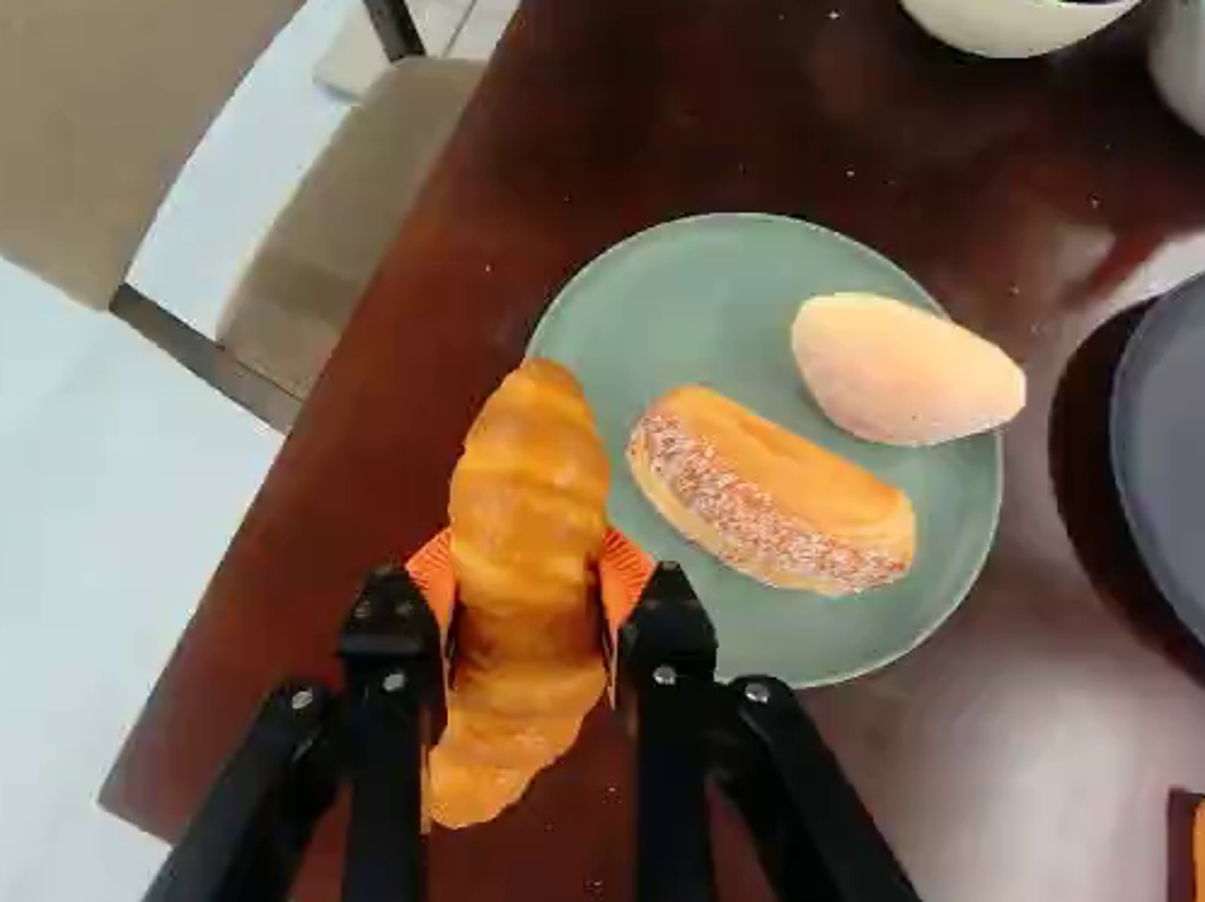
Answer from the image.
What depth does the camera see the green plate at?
The camera is 33.4 cm from the green plate.
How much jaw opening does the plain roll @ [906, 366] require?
Around 6.6 cm across.
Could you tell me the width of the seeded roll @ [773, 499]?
About 6.9 cm, judging by the image.
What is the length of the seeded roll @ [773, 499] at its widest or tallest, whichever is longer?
I'd guess 13.2 cm.
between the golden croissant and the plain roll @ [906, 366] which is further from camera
The plain roll is deeper.
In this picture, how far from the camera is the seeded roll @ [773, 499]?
25.3 cm from the camera.
